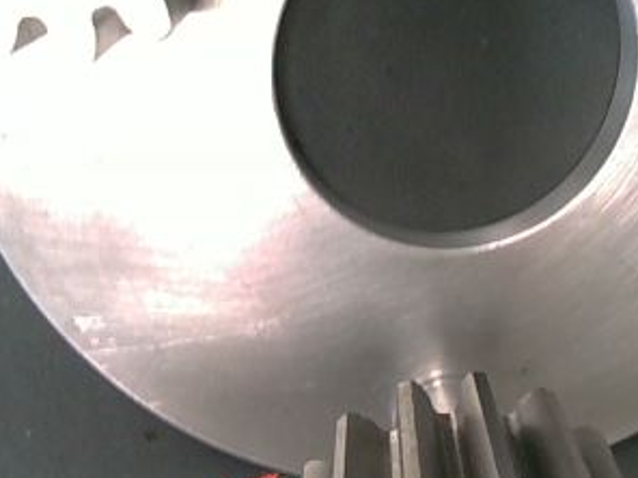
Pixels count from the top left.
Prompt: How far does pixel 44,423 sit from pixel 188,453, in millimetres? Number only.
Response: 24

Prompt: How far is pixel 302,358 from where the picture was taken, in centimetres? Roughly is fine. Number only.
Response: 13

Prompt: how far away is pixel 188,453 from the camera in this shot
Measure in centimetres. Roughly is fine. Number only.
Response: 14

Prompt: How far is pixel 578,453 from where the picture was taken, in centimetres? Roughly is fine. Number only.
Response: 9

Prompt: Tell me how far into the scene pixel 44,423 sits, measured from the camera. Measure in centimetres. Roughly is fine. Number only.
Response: 14

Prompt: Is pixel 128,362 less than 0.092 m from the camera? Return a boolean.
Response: false

